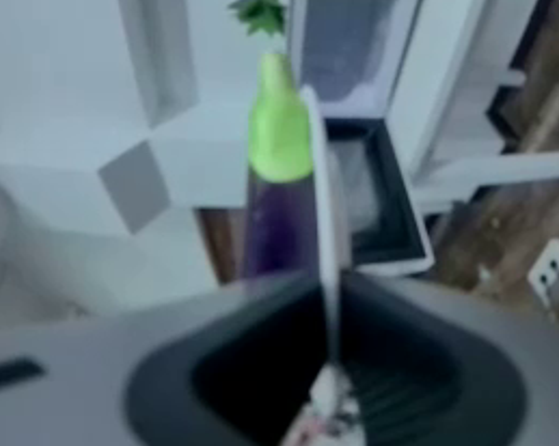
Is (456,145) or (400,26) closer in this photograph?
(400,26)

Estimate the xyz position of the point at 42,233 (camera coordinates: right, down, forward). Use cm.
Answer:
(-143.1, 14.4, 186.1)

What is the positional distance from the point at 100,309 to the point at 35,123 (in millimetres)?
2205

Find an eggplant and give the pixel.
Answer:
(270, 207)

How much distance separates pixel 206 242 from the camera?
186.4 cm

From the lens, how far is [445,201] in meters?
1.63

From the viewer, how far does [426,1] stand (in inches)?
16.80

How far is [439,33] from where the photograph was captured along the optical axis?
0.41 metres

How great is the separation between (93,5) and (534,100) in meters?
1.50

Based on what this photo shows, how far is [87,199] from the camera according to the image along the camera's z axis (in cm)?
112.9

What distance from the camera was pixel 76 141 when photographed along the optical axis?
106.0 cm

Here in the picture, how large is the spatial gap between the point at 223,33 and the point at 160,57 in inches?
9.70

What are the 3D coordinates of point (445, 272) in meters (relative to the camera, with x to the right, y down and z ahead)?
(0.932, 0.326, 1.782)

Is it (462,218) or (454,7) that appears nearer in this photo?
(454,7)

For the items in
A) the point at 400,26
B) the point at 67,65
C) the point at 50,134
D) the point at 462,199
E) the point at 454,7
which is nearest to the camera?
the point at 454,7

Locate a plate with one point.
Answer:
[320,186]

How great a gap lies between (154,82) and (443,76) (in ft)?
3.24

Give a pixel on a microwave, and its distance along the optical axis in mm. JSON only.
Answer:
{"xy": [357, 35], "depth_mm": 603}

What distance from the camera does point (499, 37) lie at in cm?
85.5

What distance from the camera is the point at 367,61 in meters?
0.64
